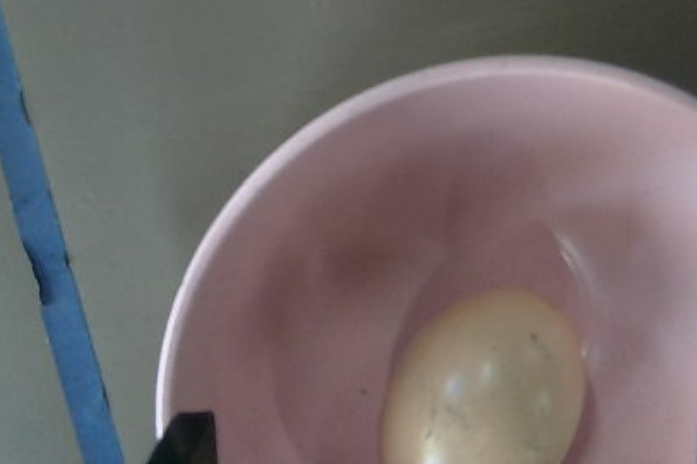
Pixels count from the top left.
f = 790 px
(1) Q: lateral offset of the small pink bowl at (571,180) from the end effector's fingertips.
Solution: right: 2.9 cm
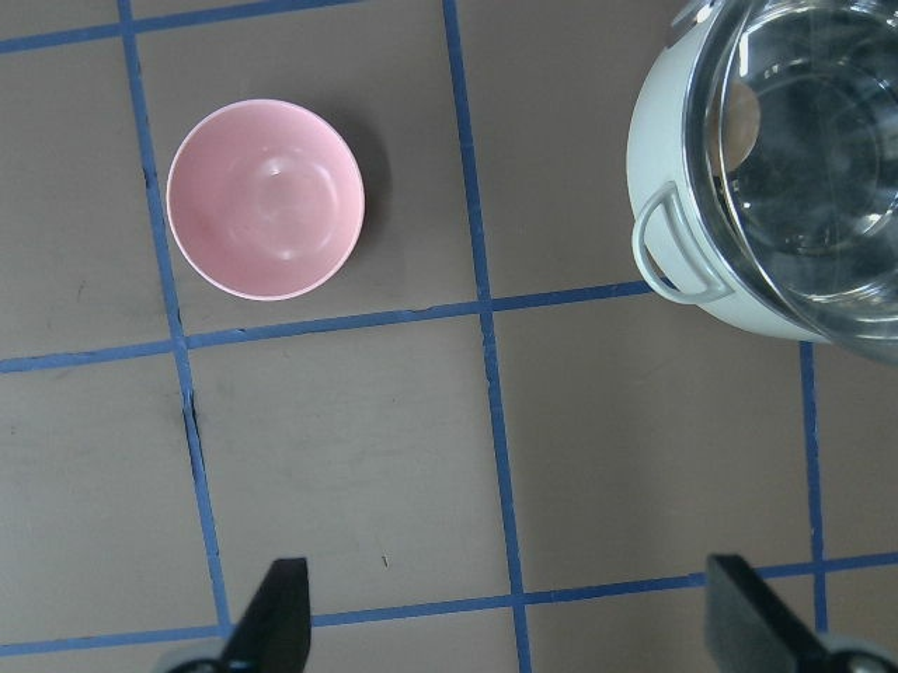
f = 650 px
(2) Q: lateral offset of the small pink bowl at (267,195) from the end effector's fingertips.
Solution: left: 15.1 cm
